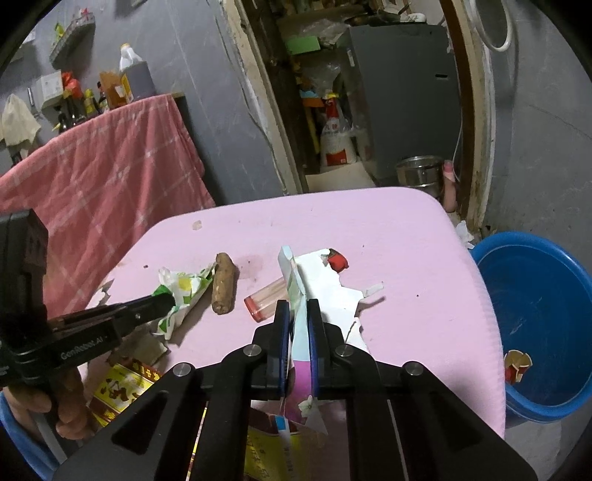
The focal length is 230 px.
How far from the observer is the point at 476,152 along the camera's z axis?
55.7 centimetres

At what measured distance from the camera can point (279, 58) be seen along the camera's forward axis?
3.344 feet

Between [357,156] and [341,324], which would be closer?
[341,324]

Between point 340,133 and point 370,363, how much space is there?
5.176 feet

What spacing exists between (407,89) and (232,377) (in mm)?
1115

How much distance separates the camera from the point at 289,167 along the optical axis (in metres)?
0.699

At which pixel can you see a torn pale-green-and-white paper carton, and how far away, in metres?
(300, 330), 0.105 metres

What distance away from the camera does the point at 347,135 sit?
4.594 ft

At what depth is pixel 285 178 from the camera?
0.723 meters

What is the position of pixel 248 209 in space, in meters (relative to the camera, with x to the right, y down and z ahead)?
(-0.059, -0.048, 0.290)

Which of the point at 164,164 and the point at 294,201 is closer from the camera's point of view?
the point at 294,201

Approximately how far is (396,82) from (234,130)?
72.2 centimetres

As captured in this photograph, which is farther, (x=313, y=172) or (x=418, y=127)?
(x=313, y=172)

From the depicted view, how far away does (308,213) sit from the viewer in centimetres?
24.4

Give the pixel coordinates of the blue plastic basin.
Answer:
(537, 326)

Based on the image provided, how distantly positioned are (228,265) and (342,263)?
0.096 meters

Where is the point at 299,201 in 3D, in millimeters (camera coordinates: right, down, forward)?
(6, -53, 268)

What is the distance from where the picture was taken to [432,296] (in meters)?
0.127

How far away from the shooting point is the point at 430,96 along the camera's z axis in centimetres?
72.3
